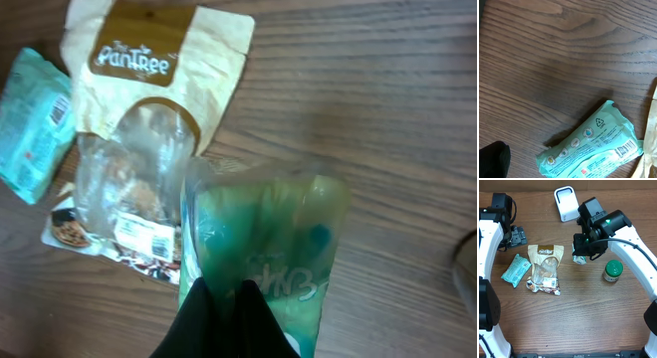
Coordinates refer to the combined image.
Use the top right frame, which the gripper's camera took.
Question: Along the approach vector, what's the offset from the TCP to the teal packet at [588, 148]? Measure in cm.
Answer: 7.6

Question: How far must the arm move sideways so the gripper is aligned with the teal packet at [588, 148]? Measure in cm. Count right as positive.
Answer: 0.3

